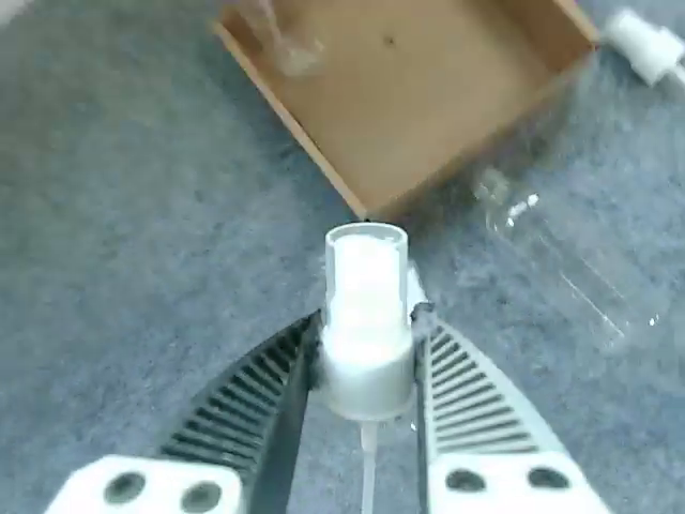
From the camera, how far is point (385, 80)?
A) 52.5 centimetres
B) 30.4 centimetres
B
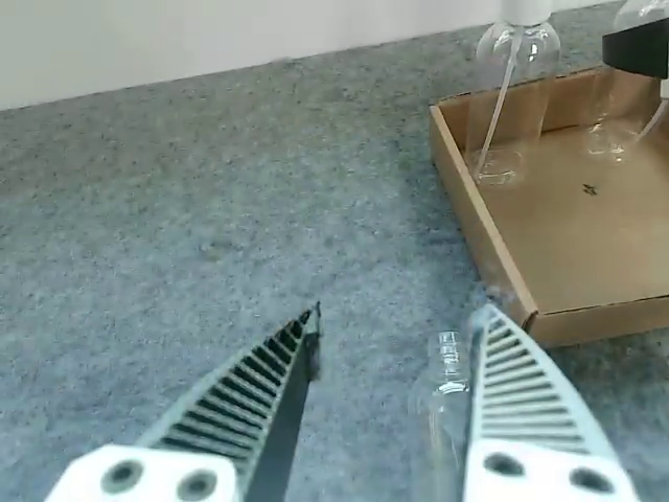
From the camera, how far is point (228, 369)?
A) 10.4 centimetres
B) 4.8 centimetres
A
